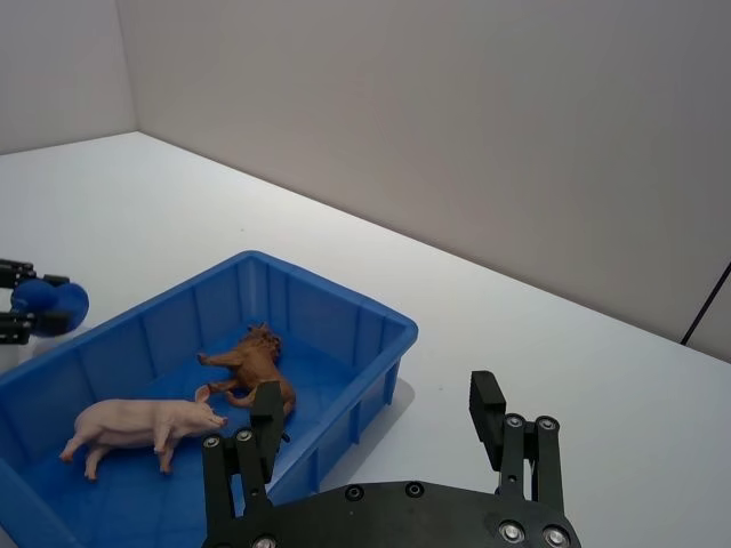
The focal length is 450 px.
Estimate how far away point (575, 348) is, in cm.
44.0
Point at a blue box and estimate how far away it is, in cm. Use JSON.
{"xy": [377, 325], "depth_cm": 35.4}
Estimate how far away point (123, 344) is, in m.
0.315
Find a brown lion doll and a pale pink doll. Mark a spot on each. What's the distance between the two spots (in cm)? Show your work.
Brown lion doll: at (257, 363), depth ~ 35.0 cm
Pale pink doll: at (143, 426), depth ~ 28.9 cm
Difference in the image plane ~ 6.7 cm
Depth difference = 35.0 - 28.9 = 6.1 cm
Total distance = sqrt(difference in the image plane**2 + depth difference**2) = sqrt(6.7**2 + 6.1**2) = 9.1 cm
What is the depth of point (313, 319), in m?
0.391
